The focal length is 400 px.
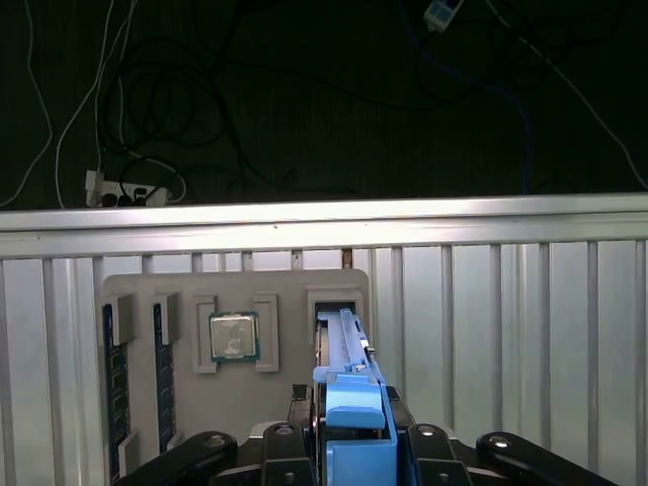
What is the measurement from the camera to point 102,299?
0.945 feet

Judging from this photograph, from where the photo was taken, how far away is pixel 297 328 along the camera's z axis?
1.022 ft

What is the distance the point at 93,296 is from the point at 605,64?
140.2cm

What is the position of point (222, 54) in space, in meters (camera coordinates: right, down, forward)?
(-0.289, -0.552, 1.129)

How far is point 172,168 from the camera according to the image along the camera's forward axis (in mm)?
1145

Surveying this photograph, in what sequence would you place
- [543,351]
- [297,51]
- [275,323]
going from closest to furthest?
[275,323] → [543,351] → [297,51]

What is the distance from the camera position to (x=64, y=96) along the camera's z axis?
1143 millimetres

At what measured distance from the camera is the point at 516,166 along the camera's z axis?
114.7 cm

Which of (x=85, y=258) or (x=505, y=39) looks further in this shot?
(x=505, y=39)

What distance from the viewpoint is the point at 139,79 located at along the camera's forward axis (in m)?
1.137

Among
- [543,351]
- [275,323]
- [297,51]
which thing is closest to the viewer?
[275,323]

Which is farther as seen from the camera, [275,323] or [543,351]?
[543,351]

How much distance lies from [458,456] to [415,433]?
1.2 centimetres

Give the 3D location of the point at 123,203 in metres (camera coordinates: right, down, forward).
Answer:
(-0.571, -0.129, 1.131)

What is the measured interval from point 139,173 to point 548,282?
1.117m

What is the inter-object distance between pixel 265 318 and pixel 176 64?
42.51 inches

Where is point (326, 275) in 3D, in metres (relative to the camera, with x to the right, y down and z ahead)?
(0.002, 0.021, 0.312)

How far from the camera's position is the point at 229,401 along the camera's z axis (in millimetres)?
313

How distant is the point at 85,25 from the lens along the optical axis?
113.5cm

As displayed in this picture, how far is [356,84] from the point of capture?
44.57 inches

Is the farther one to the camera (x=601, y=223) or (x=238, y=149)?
(x=238, y=149)

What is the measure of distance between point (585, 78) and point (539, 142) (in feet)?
0.734

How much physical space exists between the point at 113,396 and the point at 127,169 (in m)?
1.007
